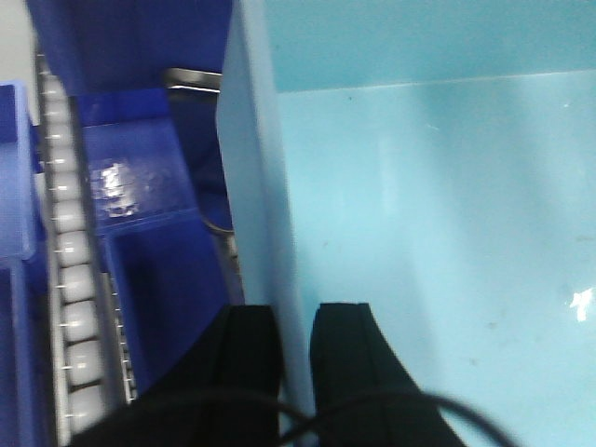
What's the z-distance of the point at x=426, y=145 from the camera?
[A] 8.8 in [B] 15.5 in
A
Find the distance between the point at x=330, y=253 and the camera.
[A] 18.3 in [B] 39.7 in [C] 8.4 in [D] 86.0 in
C
What distance is the point at x=207, y=368 from the camera at?
[A] 1.5 in [B] 3.3 in
B
which one closer to camera, the point at x=223, y=425 or the point at x=464, y=126?
[A] the point at x=223, y=425 [B] the point at x=464, y=126
A
need distance the point at x=330, y=253 to the point at x=464, y=126
[A] 3.6 in [B] 0.8 in [C] 1.7 in [D] 7.5 in
A
What's the camera's distance to the point at x=83, y=171?
[A] 30.2 in [B] 20.3 in
B
Tell me how far into the scene the point at x=418, y=229 sits, measured from the camera.
[A] 16.1 in [B] 8.6 in
B
